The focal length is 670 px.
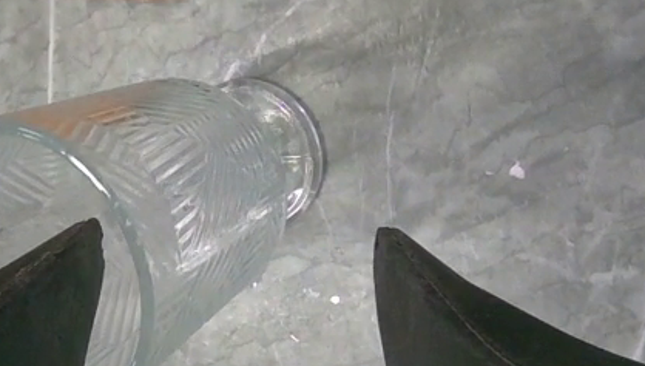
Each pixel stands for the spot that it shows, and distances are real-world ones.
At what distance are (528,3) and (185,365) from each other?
0.191 metres

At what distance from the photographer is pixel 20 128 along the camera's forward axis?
12.9 cm

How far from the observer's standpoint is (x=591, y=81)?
19.9cm

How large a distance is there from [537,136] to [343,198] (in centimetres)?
6.6

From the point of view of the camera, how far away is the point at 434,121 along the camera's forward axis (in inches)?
8.54

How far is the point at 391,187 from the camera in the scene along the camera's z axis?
22.8cm

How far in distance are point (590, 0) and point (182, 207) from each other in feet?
0.428

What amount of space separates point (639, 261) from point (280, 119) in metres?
0.119

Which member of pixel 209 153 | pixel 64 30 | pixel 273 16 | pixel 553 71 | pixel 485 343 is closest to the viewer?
pixel 485 343

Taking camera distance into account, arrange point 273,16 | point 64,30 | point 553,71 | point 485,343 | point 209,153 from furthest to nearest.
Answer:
1. point 64,30
2. point 273,16
3. point 553,71
4. point 209,153
5. point 485,343

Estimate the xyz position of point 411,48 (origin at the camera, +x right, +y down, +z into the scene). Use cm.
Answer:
(2.7, -4.3, 21.3)

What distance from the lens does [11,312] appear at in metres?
0.095

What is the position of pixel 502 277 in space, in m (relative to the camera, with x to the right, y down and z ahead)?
(0.057, 0.030, 0.224)

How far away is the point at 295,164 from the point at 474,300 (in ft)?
0.439

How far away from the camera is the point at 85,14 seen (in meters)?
0.250

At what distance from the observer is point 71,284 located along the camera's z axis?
0.408 feet

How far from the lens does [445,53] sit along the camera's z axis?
0.690 ft

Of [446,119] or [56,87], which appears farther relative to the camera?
[56,87]

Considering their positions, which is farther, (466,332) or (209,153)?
(209,153)

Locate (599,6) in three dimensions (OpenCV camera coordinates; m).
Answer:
(0.077, -0.050, 0.193)

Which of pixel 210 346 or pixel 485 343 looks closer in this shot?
pixel 485 343

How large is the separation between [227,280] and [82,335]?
40mm

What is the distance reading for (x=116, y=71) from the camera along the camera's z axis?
0.252 metres
